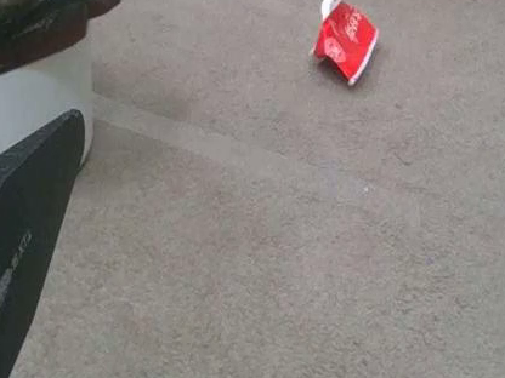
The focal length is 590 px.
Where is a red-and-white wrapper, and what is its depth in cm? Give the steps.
Position in the image: (346, 41)
Edge pixels: (328, 57), (359, 11)
Size in pixels = √((359 - 328)² + (57 - 11)²) = 55 px
Actual size ≈ 9.1 cm
Distance = focal length × actual size / size in pixels = 590 × 9.1 / 55 = 97.6 cm
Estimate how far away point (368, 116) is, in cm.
86.7
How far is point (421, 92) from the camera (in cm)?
92.8
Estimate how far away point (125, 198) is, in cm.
67.8
